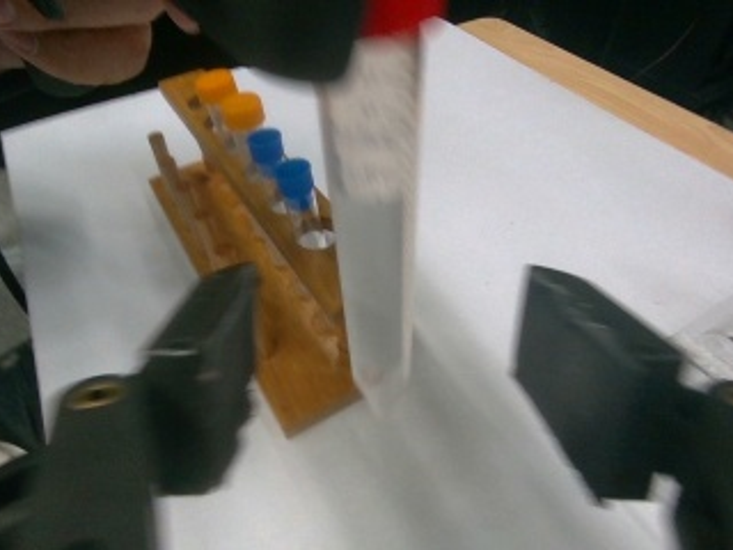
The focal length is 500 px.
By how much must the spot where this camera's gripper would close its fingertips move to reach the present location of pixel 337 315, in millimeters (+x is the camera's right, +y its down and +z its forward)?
(-15, 8, 96)

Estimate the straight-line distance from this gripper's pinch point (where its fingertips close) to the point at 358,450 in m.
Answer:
0.16

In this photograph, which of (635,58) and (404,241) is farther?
(635,58)

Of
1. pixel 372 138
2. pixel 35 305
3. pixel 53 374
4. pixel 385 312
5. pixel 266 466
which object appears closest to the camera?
pixel 372 138

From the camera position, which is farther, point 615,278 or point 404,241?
point 615,278

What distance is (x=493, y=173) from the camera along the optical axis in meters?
0.41

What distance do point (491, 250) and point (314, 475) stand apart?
19.1cm

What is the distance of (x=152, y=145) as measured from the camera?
0.31 m

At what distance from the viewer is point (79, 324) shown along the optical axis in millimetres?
306

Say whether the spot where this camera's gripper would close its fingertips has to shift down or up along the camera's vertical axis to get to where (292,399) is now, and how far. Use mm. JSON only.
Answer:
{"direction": "down", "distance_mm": 56}

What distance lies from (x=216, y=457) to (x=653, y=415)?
0.07m

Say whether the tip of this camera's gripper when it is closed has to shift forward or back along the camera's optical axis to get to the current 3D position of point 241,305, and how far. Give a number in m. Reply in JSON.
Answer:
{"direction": "back", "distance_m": 0.026}

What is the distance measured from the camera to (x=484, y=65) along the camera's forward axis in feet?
1.75

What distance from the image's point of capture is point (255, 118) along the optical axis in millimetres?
241

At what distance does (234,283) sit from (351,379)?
0.590ft

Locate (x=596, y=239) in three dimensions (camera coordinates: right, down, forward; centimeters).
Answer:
(16.0, -2.5, 35.5)

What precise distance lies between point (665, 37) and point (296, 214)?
1.51 metres

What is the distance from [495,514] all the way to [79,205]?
36.7 cm

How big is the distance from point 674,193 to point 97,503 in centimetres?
43.5

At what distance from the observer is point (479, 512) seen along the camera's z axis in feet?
0.77

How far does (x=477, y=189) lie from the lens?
0.39 m

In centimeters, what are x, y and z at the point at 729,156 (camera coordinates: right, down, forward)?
(31.7, -10.3, 45.2)

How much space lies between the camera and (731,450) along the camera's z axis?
6.0cm

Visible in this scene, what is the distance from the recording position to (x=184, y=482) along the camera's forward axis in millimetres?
77

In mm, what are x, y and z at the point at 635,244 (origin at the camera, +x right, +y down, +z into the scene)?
(185, -21, 352)

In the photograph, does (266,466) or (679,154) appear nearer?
(266,466)

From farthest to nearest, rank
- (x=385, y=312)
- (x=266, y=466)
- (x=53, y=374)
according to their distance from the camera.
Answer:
(x=53, y=374), (x=266, y=466), (x=385, y=312)
